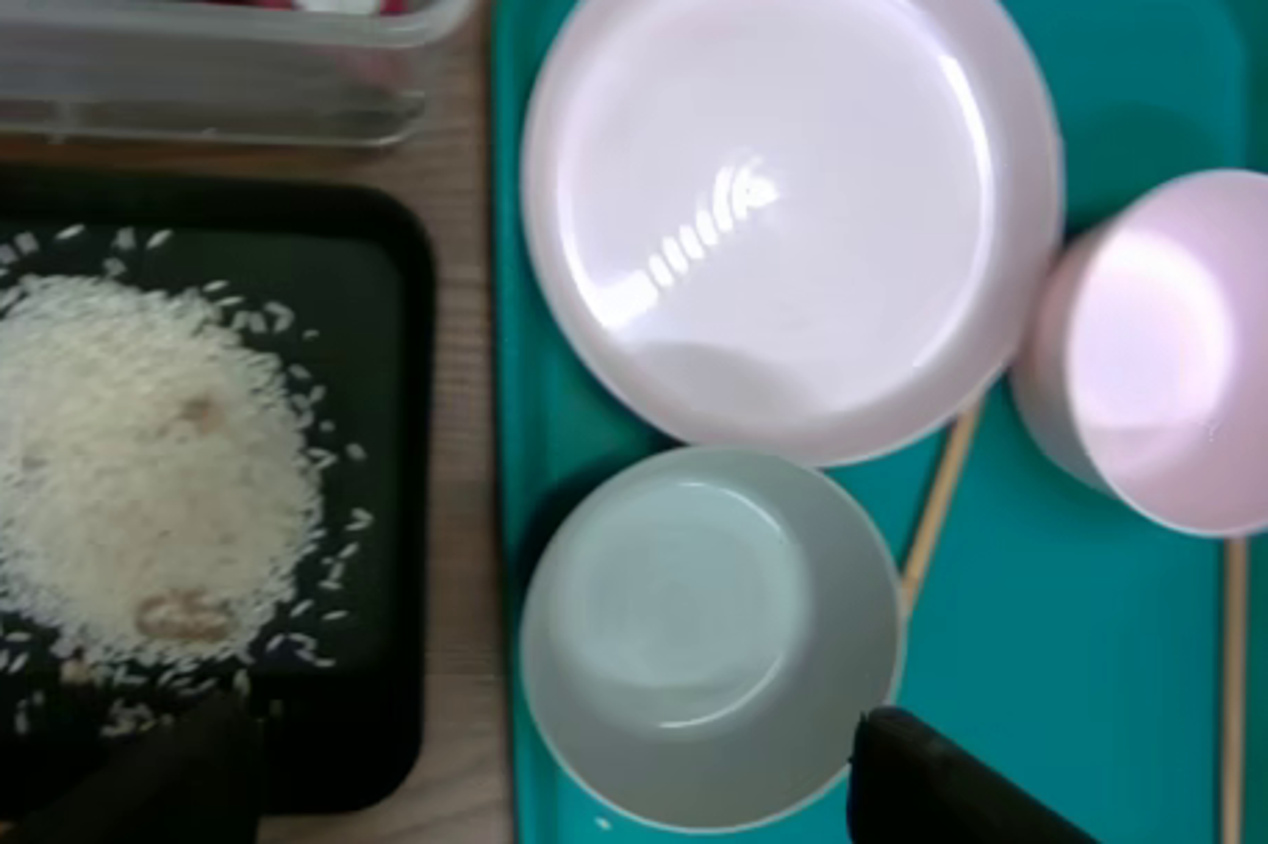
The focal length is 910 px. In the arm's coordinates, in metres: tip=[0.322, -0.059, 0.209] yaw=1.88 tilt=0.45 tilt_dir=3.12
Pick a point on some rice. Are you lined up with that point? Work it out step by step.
Rice: at (134, 490)
Spot straight below the gripper: (459, 504)
Gap right in the picture ≈ -0.103 m
Gap up in the picture ≈ 0.007 m
Picture right, in the arm's axes = (cos(yaw), sin(yaw)) = (cos(1.88), sin(1.88)) = (-0.304, 0.953)
Picture up, in the arm's axes = (-sin(yaw), cos(yaw)) = (-0.953, -0.304)
Move = gap right · picture right + gap up · picture up = -0.103 · (-0.304, 0.953) + 0.007 · (-0.953, -0.304) = (0.025, -0.100) m
New position = tip + move = (0.322, -0.059) + (0.025, -0.100) = (0.347, -0.159) m
Length of the move = √(0.025² + (-0.100)²) = 0.103 m
Lined up (within 0.02 m)? 0.103 ≥ 0.02, so no
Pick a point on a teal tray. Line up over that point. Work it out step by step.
Teal tray: at (1061, 673)
Spot straight below the gripper: (459, 504)
Gap right in the picture ≈ 0.229 m
Gap up in the picture ≈ -0.067 m
Picture right, in the arm's axes = (cos(yaw), sin(yaw)) = (cos(1.88), sin(1.88)) = (-0.304, 0.953)
Picture up, in the arm's axes = (-sin(yaw), cos(yaw)) = (-0.953, -0.304)
Move = gap right · picture right + gap up · picture up = 0.229 · (-0.304, 0.953) + (-0.067) · (-0.953, -0.304) = (-0.006, 0.239) m
New position = tip + move = (0.322, -0.059) + (-0.006, 0.239) = (0.316, 0.180) m
Length of the move = √((-0.006)² + 0.239²) = 0.239 m
Already lined up (within 0.02 m)? 0.239 ≥ 0.02, so no
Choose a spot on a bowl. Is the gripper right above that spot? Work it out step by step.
Bowl: at (714, 603)
Spot straight below the gripper: (459, 504)
Gap right in the picture ≈ 0.089 m
Gap up in the picture ≈ -0.035 m
Picture right, in the arm's axes = (cos(yaw), sin(yaw)) = (cos(1.88), sin(1.88)) = (-0.304, 0.953)
Picture up, in the arm's axes = (-sin(yaw), cos(yaw)) = (-0.953, -0.304)
Move = gap right · picture right + gap up · picture up = 0.089 · (-0.304, 0.953) + (-0.035) · (-0.953, -0.304) = (0.006, 0.095) m
New position = tip + move = (0.322, -0.059) + (0.006, 0.095) = (0.328, 0.036) m
Length of the move = √(0.006² + 0.095²) = 0.095 m
Lined up (within 0.02 m)? 0.095 ≥ 0.02, so no
